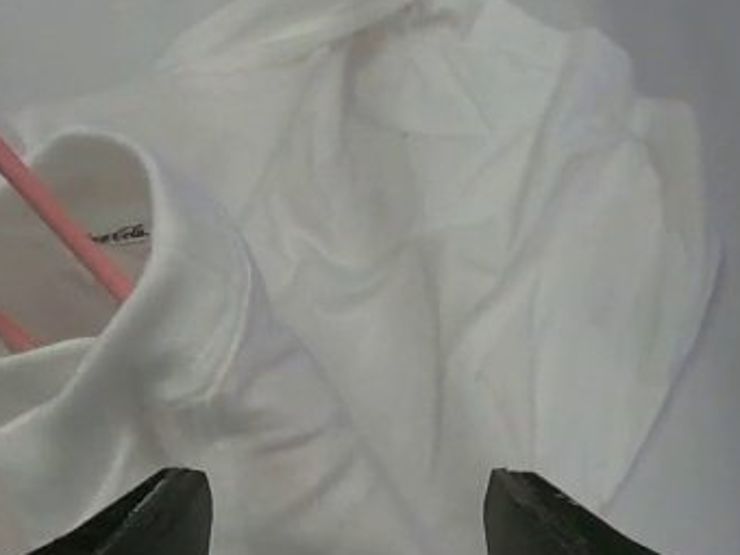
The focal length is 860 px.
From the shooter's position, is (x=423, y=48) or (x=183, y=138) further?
(x=423, y=48)

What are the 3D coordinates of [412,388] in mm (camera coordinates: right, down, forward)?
(22, 59, 452)

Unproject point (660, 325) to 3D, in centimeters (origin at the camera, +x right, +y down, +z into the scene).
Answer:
(16.6, 2.8, 49.5)

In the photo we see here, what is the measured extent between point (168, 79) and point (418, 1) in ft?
0.517

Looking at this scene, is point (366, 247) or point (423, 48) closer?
point (366, 247)

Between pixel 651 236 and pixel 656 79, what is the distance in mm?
106

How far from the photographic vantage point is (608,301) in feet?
1.610

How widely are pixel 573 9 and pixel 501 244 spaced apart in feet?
0.549

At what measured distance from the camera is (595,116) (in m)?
0.527

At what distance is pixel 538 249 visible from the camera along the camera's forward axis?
1.606ft

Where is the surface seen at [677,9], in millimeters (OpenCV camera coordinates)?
(195, -169, 568)

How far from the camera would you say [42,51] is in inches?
18.40

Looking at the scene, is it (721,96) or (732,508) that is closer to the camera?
(732,508)

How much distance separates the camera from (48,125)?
456mm

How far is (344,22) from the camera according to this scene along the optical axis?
0.513 meters

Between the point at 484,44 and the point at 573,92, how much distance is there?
0.061 meters

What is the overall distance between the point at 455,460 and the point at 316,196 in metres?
0.161

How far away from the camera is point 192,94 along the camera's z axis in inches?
18.83

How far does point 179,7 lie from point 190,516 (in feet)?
1.357

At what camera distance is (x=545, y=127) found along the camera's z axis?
20.38 inches

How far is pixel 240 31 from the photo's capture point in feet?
1.630
